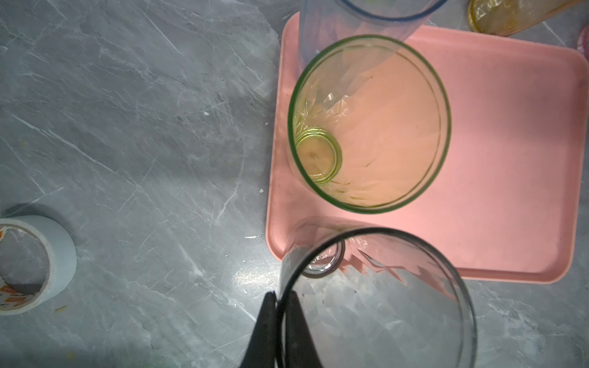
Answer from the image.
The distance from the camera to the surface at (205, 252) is twenty-four centimetres.
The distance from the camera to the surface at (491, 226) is twenty-six centimetres.
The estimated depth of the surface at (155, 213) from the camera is twenty-four centimetres.
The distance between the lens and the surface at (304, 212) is twenty-four centimetres.
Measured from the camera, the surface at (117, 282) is twenty-four centimetres away.
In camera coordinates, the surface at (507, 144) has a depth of twenty-six centimetres.
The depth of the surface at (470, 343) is nine centimetres.
